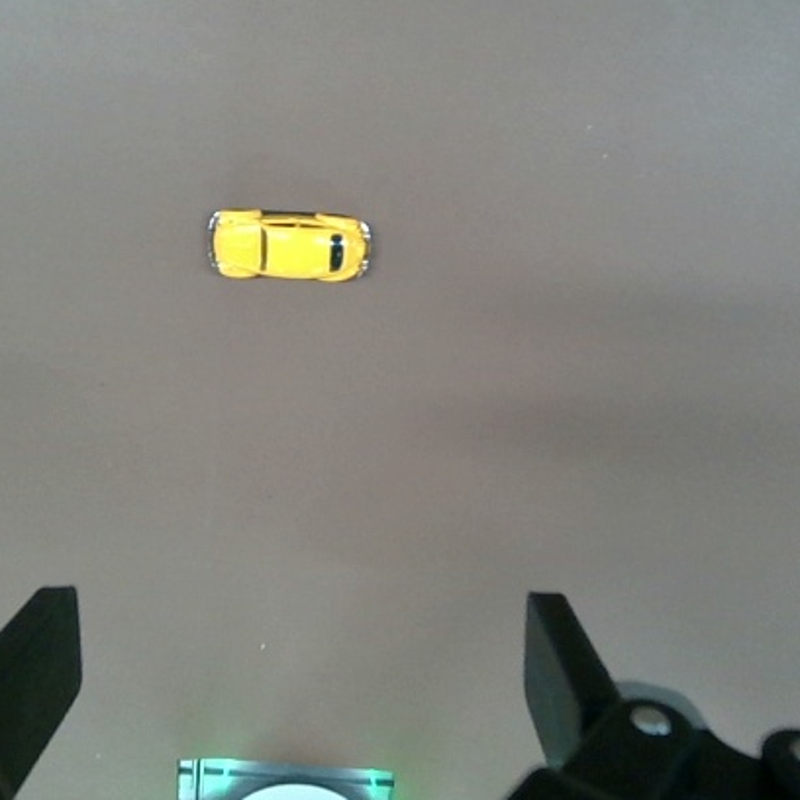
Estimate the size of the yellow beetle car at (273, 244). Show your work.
Real span ≈ 11.1 cm
Edge pixels: (207, 242), (368, 249)
Span in the image = sqrt((368 - 207)^2 + (249 - 242)^2) = 161 px
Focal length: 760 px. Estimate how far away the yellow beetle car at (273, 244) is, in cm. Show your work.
Depth = focal length * real span / span in the image = 760 * 11.1 / 161 = 52.4 cm
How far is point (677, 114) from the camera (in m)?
0.521
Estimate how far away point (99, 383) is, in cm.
57.7
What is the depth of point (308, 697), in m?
0.659
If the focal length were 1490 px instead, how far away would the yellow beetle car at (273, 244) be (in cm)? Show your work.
Depth = focal length * real span / span in the image = 1490 * 11.1 / 161 = 102.7 cm
